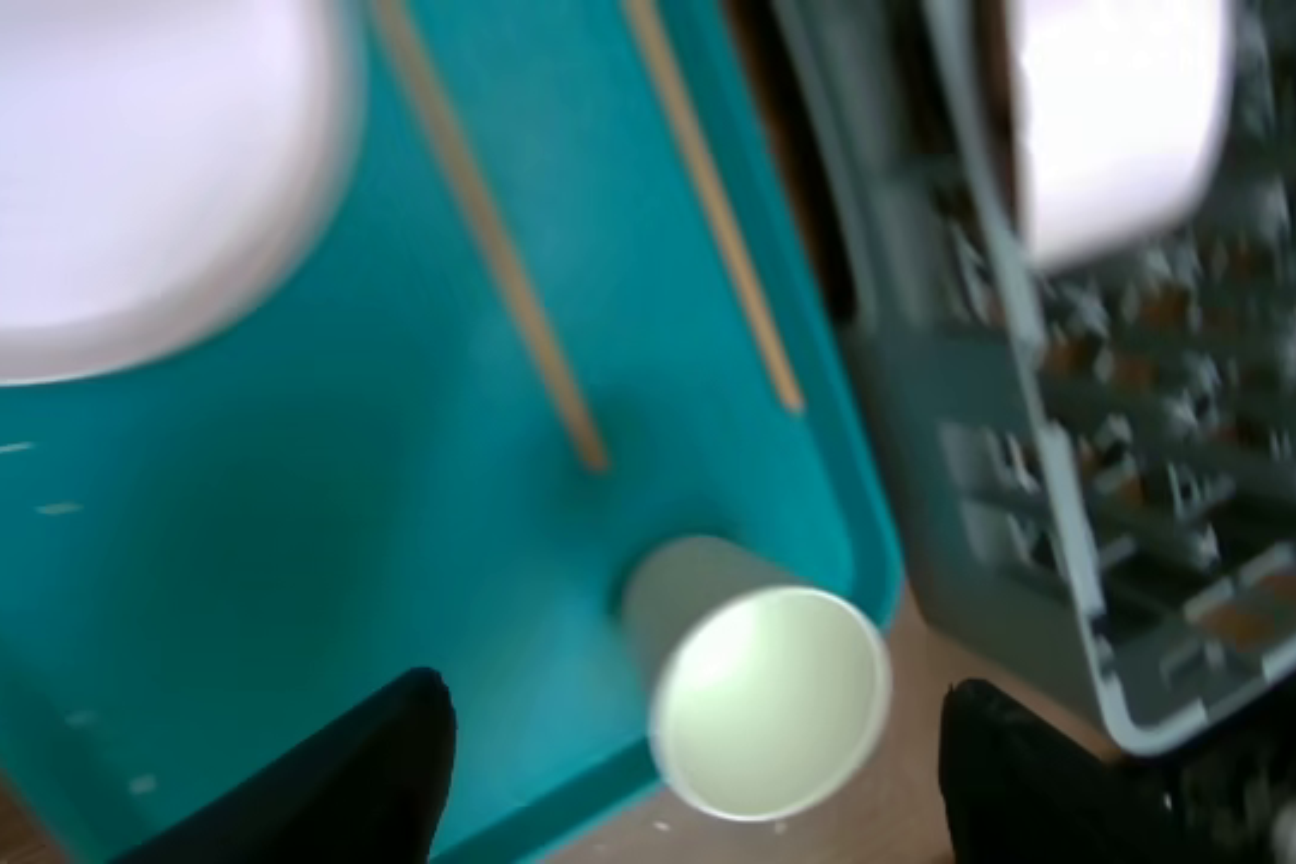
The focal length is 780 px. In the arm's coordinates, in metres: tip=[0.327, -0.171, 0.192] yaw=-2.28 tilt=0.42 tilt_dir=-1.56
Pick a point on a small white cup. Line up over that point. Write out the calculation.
Small white cup: pixel (759, 651)
Spot straight below the gripper: (524, 426)
Offset right in the image ~ 0.059 m
Offset up in the image ~ -0.058 m
Image right, in the arm's axes = (cos(yaw), sin(yaw)) = (cos(-2.28), sin(-2.28)) = (-0.651, -0.759)
Image up, in the arm's axes = (-sin(yaw), cos(yaw)) = (0.759, -0.651)
Move = offset right * image right + offset up * image up = 0.059 * (-0.651, -0.759) + (-0.058) * (0.759, -0.651) = (-0.082, -0.007) m
Target = tip + move = (0.327, -0.171) + (-0.082, -0.007) = (0.245, -0.178) m
Distance to move = sqrt((-0.082)**2 + (-0.007)**2) = 0.082 m
Lined up before moving (within 0.02 m)? 0.082 >= 0.02, so no
